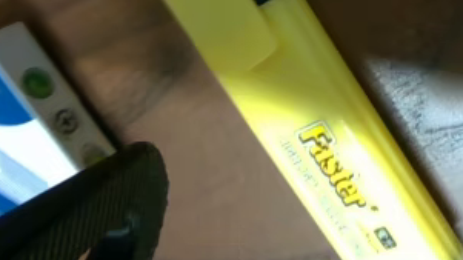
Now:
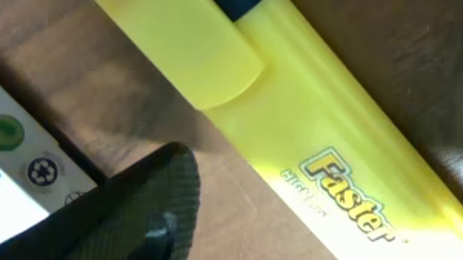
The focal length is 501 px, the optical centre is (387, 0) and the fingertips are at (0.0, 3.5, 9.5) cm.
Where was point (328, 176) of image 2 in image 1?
[316, 144]
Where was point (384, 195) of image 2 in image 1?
[361, 167]
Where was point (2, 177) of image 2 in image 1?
[33, 121]
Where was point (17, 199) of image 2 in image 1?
[43, 141]
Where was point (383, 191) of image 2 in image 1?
[361, 163]
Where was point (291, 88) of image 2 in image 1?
[296, 66]
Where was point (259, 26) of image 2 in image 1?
[277, 12]
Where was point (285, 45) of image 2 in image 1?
[295, 30]
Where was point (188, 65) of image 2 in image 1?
[217, 36]
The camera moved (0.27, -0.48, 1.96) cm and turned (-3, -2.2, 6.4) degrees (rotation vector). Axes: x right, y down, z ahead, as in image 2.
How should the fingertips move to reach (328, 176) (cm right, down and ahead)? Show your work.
Same point in image 1: (316, 144)
Lens distortion: small
Without the rotation = (316, 144) rotated by (3, 2.2, -6.4) degrees = (351, 121)
Parallax in y = 121 - 176 = -55 px
Pixels from centre = 121 - 0 = 121 px
Depth = (focal length × move down - pixels from centre × move ahead) / parallax = (501 × (-0.48) - 121 × 1.96) / (-55) = (-240.48 - 237.16) / (-55) = -477.64 / (-55) = 8.7 cm
Right of the camera = (x - centre x) × depth / focal length = (328 - 387) × 8.7 / 501 = -1.0 cm
Down from the camera = (y - centre y) × depth / focal length = (176 - 0) × 8.7 / 501 = 3.1 cm
From the fingertips = (right, down, depth) - fingertips = (-1.0, 3.1, 8.7) - (0.0, 3.5, 9.5) = (-1.0, -0.4, -0.8) cm
Would the fingertips close on that exact spot? yes
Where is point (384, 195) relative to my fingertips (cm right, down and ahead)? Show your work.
Same point in image 1: (361, 167)
Lens distortion: small
Without the rotation = (361, 167) rotated by (3, 2.2, -6.4) degrees = (397, 139)
Parallax in y = 139 - 195 = -56 px
Pixels from centre = 139 - 0 = 139 px
Depth = (focal length × move down - pixels from centre × move ahead) / parallax = (501 × (-0.48) - 139 × 1.96) / (-56) = (-240.48 - 272.44) / (-56) = -512.92 / (-56) = 9.2 cm
Right of the camera = (x - centre x) × depth / focal length = (384 - 387) × 9.2 / 501 = -0.1 cm
Down from the camera = (y - centre y) × depth / focal length = (195 - 0) × 9.2 / 501 = 3.6 cm
From the fingertips = (right, down, depth) - fingertips = (-0.1, 3.6, 9.2) - (0.0, 3.5, 9.5) = (-0.1, 0.1, -0.3) cm
Would the fingertips close on that exact spot? yes
